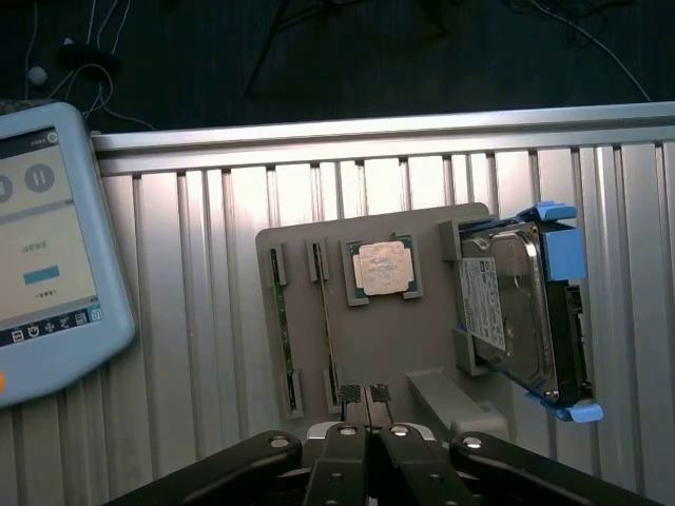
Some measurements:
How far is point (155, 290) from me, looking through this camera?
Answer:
367 millimeters
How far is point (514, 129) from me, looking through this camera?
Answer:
379 millimeters
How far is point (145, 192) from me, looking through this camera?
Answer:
370 millimeters
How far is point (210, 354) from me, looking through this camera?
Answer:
367 millimeters
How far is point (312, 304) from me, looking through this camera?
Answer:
363 millimeters
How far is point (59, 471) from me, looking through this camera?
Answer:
363 millimeters
